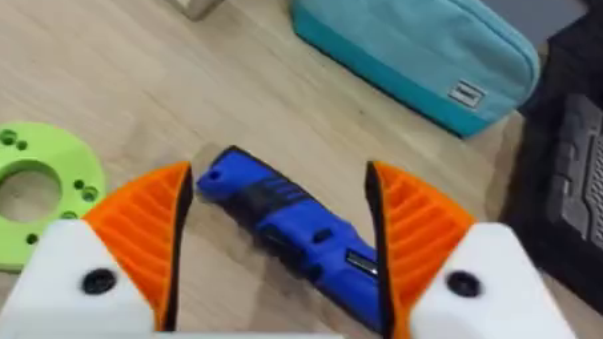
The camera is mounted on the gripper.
Input: Let me know the depth of the blue screwdriver at 298,229. [centimetres]
Output: 32.4 centimeters
Input: Report the depth value at the point at 590,231. [centimetres]
Output: 42.7 centimeters
Input: is the point at 56,75 closer than 20 centimeters to the camera
Output: Nope
Input: Hey, which is nearer the camera, the point at 222,85 or the point at 282,230?
Output: The point at 282,230
